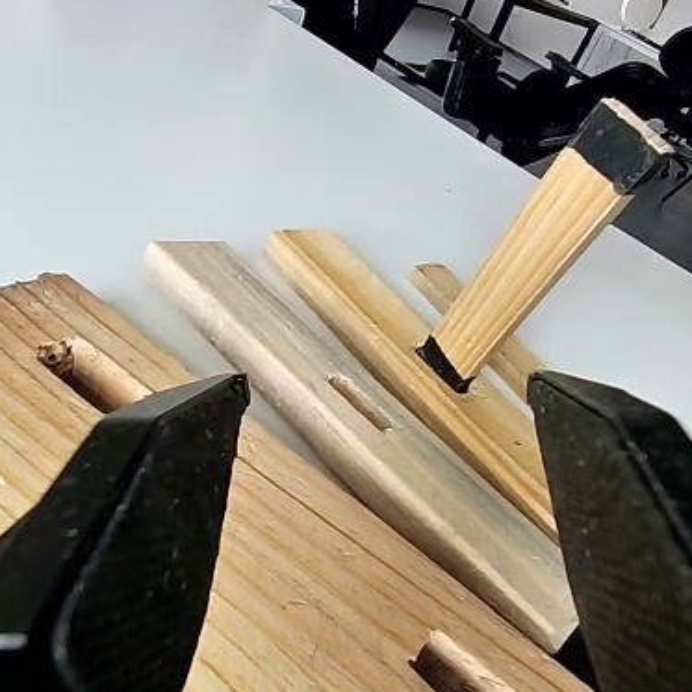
<question>How far does the board @ [405, 474] extend at its longest? Report lengths in cm. Answer in JSON.</question>
<answer>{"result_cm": 20.8}</answer>
<question>How far from the camera would you say the board @ [405, 474] is? Report lengths in cm. Answer in JSON.</question>
<answer>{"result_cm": 19.4}</answer>
